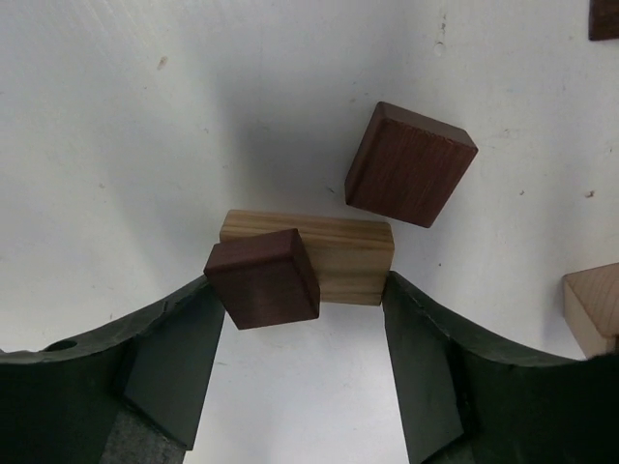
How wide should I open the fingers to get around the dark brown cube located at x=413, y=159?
3.0 centimeters.

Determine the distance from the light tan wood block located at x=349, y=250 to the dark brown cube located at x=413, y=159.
3.8 centimeters.

